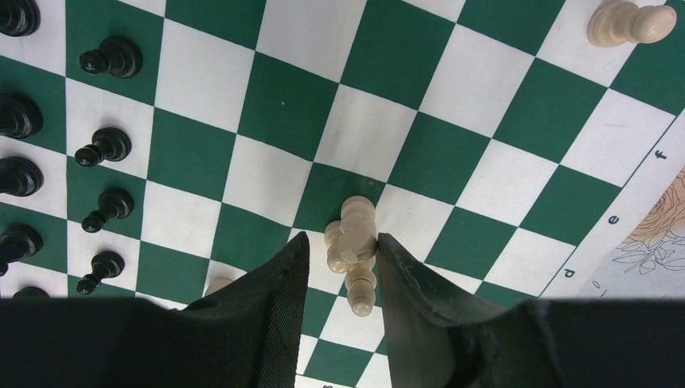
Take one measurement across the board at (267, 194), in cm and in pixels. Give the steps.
Physical size ≈ 30.9 cm
Edges: (35, 194), (660, 194)
Size in the image = 660 - 35 = 625 px
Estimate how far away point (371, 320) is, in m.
0.208
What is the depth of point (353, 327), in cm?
21.1
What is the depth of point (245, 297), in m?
0.079
